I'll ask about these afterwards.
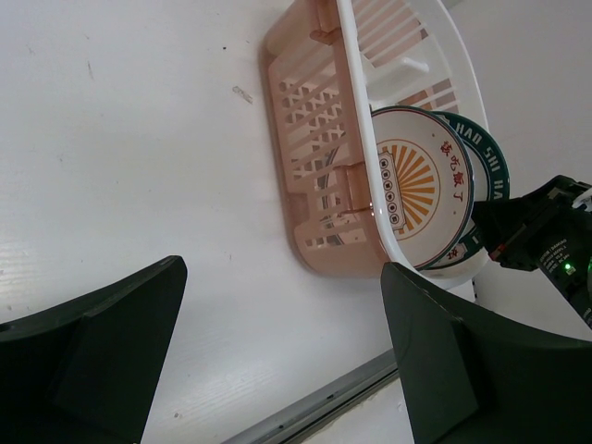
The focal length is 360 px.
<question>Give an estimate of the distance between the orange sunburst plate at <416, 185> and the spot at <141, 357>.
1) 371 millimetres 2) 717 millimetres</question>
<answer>1</answer>
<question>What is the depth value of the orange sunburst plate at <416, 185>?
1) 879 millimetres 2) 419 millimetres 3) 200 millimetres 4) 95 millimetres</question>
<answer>2</answer>
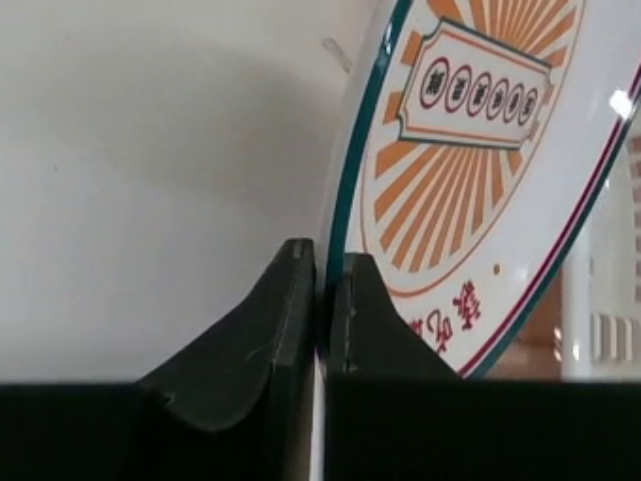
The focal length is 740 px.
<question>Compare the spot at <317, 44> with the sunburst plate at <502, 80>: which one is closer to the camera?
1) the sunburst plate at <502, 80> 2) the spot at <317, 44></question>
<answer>1</answer>
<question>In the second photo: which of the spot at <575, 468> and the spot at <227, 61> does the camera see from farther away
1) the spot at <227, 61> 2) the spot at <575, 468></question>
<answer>1</answer>
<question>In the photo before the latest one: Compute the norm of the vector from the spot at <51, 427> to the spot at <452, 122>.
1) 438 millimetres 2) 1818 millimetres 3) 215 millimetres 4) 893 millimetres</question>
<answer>1</answer>
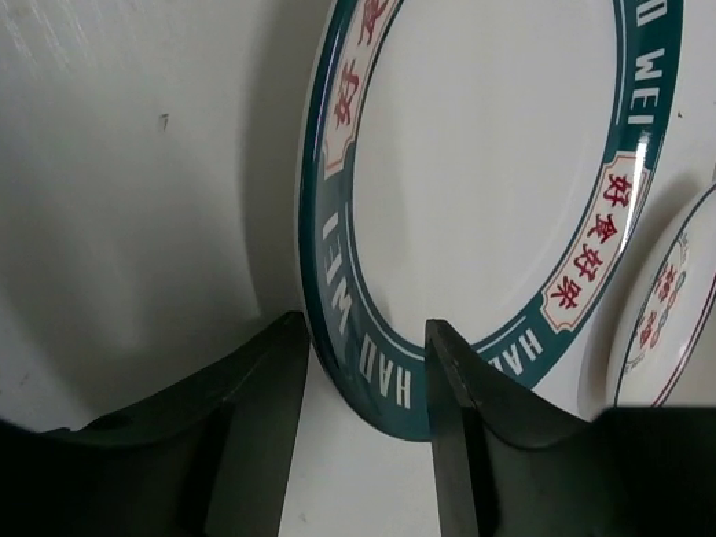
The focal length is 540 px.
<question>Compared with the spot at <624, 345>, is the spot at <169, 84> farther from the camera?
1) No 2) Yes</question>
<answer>1</answer>
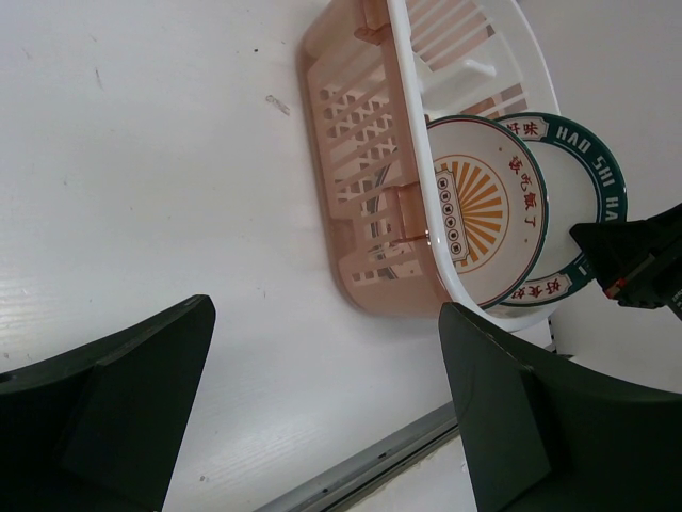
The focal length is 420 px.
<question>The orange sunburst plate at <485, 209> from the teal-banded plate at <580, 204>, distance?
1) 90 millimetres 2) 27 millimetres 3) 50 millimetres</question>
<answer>1</answer>
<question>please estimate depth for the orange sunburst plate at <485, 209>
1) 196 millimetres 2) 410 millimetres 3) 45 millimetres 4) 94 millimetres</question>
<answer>2</answer>
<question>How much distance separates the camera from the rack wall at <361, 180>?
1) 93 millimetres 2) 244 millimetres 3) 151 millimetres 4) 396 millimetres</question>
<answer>4</answer>
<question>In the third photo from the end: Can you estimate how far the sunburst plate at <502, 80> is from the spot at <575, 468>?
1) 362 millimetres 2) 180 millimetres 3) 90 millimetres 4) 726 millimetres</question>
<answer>2</answer>
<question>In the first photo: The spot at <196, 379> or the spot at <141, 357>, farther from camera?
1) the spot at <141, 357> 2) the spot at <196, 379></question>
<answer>2</answer>
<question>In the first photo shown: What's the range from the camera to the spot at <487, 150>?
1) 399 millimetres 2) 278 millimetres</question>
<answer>1</answer>
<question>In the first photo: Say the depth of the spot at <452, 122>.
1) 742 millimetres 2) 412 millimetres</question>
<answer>2</answer>
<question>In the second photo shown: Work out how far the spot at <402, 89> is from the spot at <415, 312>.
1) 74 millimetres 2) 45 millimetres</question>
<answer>1</answer>
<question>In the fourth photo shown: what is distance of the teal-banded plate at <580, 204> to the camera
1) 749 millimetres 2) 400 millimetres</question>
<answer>2</answer>
